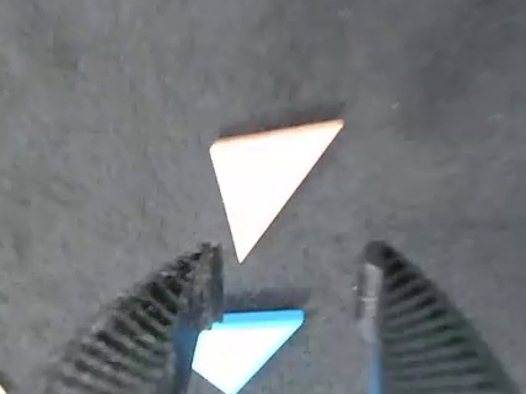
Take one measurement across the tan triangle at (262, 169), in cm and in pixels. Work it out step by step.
Physical size ≈ 2.4 cm
Opposite edges: (221, 138), (293, 192)
Size in pixels = √((293 − 221)² + (192 − 138)²) = 90 px
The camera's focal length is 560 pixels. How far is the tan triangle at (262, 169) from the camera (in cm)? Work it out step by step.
Depth = focal length × physical size ÷ size in pixels = 560 × 2.4 ÷ 90 = 14.9 cm
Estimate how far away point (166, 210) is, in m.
0.16
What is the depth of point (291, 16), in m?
0.14
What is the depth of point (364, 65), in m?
0.14
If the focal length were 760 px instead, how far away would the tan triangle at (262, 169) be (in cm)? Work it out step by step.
Depth = focal length × physical size ÷ size in pixels = 760 × 2.4 ÷ 90 = 20.3 cm
